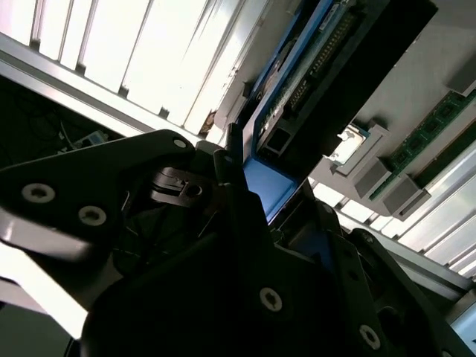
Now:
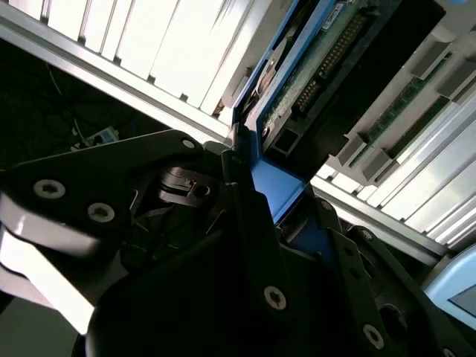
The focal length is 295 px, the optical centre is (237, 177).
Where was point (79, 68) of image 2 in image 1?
[34, 79]
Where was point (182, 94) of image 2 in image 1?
[162, 109]
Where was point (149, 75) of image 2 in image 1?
[121, 87]
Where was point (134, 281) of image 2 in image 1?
on the gripper
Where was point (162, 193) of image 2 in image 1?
moved
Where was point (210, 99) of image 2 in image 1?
[196, 116]
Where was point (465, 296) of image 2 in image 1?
out of view
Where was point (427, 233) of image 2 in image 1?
[449, 265]
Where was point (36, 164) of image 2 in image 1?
on the gripper
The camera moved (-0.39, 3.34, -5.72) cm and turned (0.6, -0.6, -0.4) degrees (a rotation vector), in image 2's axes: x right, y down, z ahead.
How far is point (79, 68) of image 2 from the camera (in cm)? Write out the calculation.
Same point in image 1: (34, 79)
Lens distortion: small
Without the rotation = (34, 79) rotated by (-0.6, 0.6, 0.4) degrees = (40, 82)
Parallax in x = 40 − 79 = -39 px
Pixels from centre = 40 − 237 = -197 px
Depth = (focal length × move right − pixels from centre × move ahead) ÷ parallax = (295 × (-0.39) − (-197) × (-5.72)) ÷ (-39) = (-115.05 − 1126.84) ÷ (-39) = -1241.89 ÷ (-39) = 31.8 cm
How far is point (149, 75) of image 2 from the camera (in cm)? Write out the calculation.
Same point in image 1: (121, 87)
Lens distortion: small
Without the rotation = (121, 87) rotated by (-0.6, 0.6, 0.4) degrees = (126, 90)
Parallax in x = 126 − 149 = -23 px
Pixels from centre = 126 − 237 = -111 px
Depth = (focal length × move right − pixels from centre × move ahead) ÷ parallax = (295 × (-0.39) − (-111) × (-5.72)) ÷ (-23) = (-115.05 − 634.92) ÷ (-23) = -749.97 ÷ (-23) = 32.6 cm
